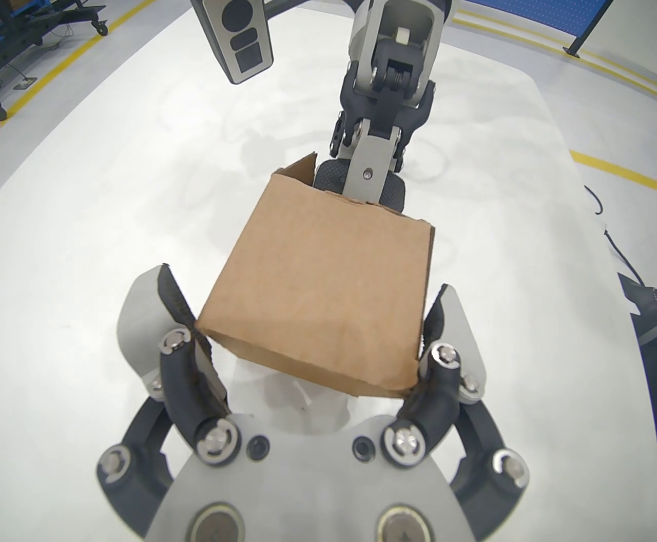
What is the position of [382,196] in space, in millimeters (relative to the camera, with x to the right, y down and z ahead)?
(42, -48, 150)

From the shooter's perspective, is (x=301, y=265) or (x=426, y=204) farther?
(x=426, y=204)

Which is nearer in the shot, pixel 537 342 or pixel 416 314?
pixel 416 314

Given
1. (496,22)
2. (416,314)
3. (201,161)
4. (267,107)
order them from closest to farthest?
(416,314), (201,161), (267,107), (496,22)

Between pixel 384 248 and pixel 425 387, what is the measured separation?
59 mm

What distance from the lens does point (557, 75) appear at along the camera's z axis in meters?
1.73

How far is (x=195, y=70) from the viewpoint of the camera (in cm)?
28.8

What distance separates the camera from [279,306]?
9.3cm

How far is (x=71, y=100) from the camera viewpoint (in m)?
1.17

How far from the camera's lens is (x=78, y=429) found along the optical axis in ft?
0.42

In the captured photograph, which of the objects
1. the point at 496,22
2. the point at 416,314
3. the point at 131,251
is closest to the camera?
the point at 416,314

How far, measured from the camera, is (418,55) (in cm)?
10.7

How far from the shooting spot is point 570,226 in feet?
0.80

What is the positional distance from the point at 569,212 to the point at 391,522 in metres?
0.36

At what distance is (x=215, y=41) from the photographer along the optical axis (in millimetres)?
130

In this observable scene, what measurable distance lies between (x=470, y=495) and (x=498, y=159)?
340mm

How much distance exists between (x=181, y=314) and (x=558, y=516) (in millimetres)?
249

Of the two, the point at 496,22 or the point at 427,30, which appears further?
the point at 496,22

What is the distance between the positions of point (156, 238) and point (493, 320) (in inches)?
10.65

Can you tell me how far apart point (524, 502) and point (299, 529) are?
7.21 inches

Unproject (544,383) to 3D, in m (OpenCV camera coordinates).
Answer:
(0.170, 0.079, 0.169)

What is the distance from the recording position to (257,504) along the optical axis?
0.157 feet

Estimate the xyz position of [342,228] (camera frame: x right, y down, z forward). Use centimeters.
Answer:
(1.3, -2.1, 11.1)
